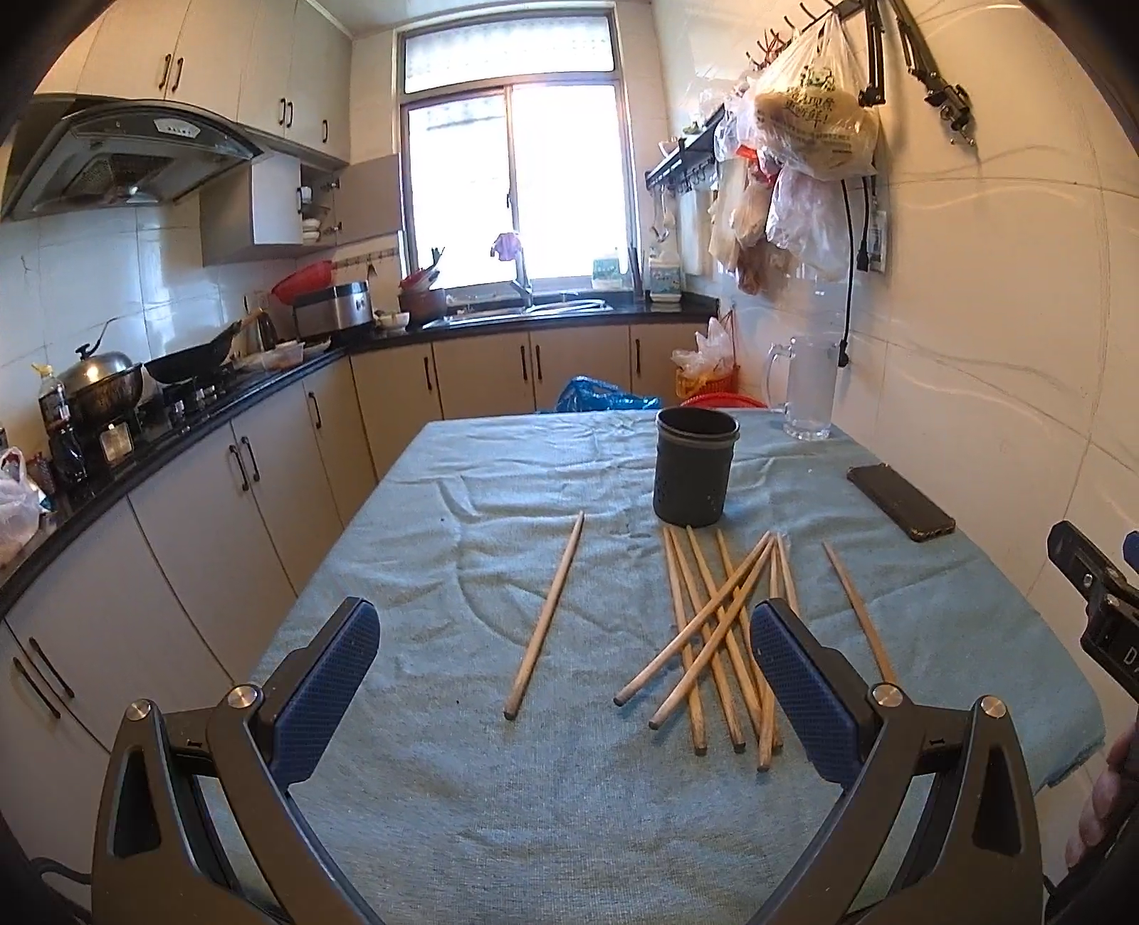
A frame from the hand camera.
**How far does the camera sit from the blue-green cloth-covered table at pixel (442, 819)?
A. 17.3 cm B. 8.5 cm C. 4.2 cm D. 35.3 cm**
A.

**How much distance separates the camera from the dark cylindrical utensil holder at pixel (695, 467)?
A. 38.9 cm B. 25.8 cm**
A.

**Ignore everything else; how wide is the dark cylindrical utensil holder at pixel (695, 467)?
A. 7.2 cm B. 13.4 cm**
A.

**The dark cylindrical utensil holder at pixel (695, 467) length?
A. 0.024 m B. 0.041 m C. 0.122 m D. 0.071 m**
C.

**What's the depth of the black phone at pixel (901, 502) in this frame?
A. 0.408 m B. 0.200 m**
A.

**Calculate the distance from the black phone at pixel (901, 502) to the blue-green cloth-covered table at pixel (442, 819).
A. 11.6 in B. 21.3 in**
B.

